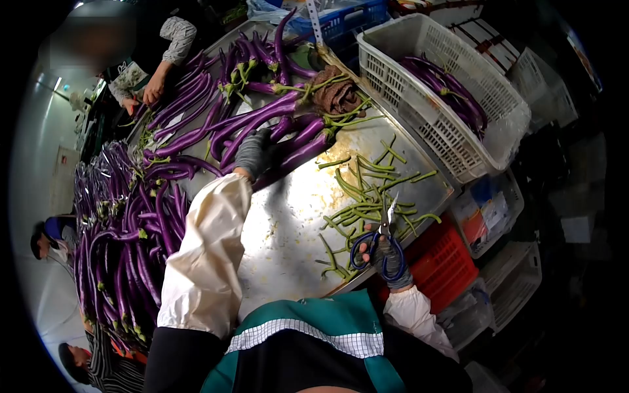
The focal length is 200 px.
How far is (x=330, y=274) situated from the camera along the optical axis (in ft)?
1.472

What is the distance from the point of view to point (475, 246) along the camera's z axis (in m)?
0.859

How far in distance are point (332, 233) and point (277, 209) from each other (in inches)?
5.88

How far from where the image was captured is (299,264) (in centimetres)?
47.0

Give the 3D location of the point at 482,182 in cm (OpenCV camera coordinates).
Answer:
(93.8, -8.5, 83.0)

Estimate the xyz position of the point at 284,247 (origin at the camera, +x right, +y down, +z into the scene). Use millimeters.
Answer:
(-74, 122, 482)

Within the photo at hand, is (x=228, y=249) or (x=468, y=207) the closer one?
(x=228, y=249)

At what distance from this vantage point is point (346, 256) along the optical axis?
45.3 cm

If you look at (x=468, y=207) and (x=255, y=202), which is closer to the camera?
(x=255, y=202)

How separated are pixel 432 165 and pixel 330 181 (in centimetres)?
26.6

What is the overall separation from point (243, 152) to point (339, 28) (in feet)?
1.987

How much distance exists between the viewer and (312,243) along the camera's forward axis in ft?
1.548

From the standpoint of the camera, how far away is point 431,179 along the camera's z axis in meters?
0.442

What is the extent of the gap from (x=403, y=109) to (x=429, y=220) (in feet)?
1.323

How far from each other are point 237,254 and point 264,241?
0.177 m

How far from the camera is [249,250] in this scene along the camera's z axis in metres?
0.493

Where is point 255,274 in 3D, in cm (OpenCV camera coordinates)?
(-15.4, 20.1, 48.3)

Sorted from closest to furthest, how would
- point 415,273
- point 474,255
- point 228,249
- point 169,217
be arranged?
point 228,249
point 169,217
point 415,273
point 474,255

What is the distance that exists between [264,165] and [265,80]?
1.062 ft

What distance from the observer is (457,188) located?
34.98 inches

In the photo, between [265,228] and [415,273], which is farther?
[415,273]

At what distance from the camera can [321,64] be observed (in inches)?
19.54

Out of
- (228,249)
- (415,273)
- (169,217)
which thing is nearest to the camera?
(228,249)
